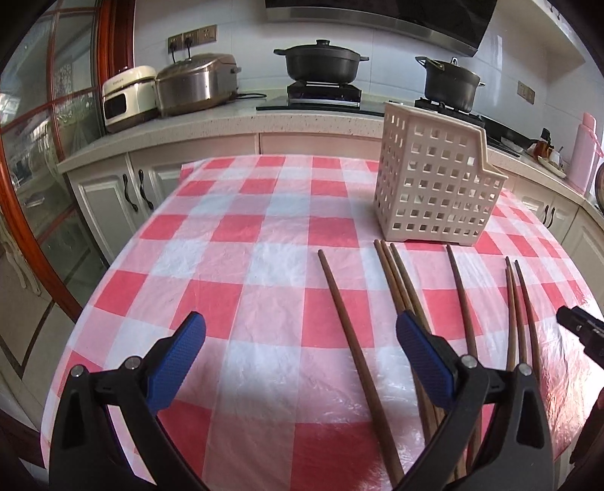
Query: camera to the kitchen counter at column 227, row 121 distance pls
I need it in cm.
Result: I'd estimate 42 cm.
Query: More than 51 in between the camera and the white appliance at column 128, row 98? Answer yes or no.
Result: No.
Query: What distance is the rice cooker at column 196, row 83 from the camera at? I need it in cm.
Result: Depth: 53 cm.
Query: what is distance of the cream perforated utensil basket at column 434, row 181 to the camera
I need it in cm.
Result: About 20 cm from the camera.
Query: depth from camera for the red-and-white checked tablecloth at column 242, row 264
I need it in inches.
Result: 9 in or so.
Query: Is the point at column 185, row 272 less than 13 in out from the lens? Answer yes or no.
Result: Yes.
